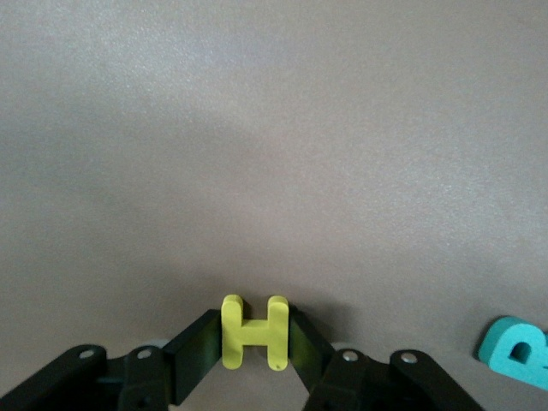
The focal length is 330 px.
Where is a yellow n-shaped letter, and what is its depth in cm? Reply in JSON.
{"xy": [271, 333], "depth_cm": 14.0}
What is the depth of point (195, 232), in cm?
14.6
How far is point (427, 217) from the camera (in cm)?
14.4
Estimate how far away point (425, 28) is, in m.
0.14
